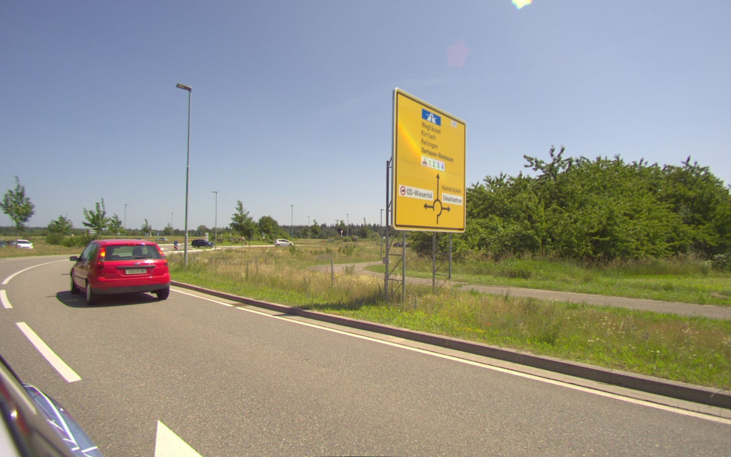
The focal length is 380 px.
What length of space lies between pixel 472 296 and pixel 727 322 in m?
5.52

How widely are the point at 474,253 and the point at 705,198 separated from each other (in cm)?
1766

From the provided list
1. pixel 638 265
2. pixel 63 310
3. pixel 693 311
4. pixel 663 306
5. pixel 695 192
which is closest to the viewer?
pixel 63 310

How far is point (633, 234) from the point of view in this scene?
19.8m

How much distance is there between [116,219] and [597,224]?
244ft

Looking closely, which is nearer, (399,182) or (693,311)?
(399,182)

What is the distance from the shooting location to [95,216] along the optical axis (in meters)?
53.5

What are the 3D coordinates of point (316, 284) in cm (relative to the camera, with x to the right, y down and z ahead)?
(-129, 165, 1132)

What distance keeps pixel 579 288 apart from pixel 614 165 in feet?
73.1

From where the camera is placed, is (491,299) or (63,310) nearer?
(63,310)

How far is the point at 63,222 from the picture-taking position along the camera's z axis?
73694mm

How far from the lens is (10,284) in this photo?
13.1 m

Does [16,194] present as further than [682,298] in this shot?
Yes

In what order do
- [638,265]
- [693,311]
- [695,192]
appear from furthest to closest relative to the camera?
[695,192] > [638,265] > [693,311]

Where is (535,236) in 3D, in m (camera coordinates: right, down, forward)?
(8.91, 0.47, 19.27)

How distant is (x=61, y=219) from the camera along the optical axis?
242 ft

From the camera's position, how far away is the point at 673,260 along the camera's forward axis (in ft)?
78.7

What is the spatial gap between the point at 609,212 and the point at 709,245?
10.4m

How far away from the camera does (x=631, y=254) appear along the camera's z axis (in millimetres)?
20267

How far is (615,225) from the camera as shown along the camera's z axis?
1975 centimetres

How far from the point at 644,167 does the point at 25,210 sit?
189 ft

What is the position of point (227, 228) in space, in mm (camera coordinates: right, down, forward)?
(-12756, 107, 36587)

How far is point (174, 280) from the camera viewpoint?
8.15m
